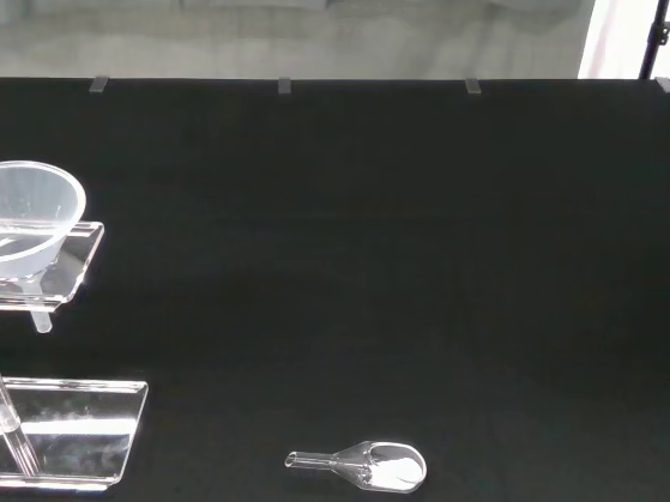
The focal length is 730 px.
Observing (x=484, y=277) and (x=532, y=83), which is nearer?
(x=484, y=277)

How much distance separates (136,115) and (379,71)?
57.2cm

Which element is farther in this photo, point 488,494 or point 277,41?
point 277,41

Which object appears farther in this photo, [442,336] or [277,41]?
[277,41]

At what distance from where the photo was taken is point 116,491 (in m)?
0.550

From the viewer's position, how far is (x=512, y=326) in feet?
2.258

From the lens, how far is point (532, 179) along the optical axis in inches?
34.48

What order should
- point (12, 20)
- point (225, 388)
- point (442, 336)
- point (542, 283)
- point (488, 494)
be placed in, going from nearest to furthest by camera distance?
point (488, 494), point (225, 388), point (442, 336), point (542, 283), point (12, 20)

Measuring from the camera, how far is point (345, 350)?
2.168 ft

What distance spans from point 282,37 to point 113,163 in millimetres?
545

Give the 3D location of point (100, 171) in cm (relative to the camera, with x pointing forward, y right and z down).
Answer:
(86.9, -27.7, -9.3)

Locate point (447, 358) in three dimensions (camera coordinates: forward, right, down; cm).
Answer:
(65.6, 10.1, 9.7)

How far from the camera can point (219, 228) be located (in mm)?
792

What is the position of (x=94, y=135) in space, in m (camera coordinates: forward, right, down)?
(0.929, -0.303, -0.145)

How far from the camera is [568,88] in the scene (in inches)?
41.40

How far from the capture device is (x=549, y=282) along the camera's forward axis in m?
0.736

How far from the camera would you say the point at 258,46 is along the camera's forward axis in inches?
52.26

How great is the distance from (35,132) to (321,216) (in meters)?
0.397

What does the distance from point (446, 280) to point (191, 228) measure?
0.279 meters

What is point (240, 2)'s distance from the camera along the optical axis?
1252 millimetres

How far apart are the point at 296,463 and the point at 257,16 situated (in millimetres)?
917

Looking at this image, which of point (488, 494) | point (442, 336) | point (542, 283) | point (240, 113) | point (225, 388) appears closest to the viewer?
point (488, 494)

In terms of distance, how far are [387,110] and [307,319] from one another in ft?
1.341
